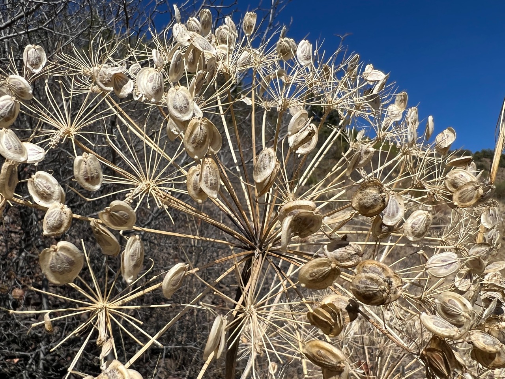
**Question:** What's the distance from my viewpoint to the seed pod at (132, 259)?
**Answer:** About 14.6 cm.

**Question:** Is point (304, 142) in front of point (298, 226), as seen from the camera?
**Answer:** No

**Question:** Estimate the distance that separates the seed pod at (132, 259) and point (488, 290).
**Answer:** My estimate is 11.7 cm.

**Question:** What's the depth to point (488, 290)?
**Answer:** Approximately 16.0 cm.

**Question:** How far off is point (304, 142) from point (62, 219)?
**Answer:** 8.9 cm

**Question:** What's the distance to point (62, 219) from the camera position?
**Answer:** 14.7 cm from the camera.

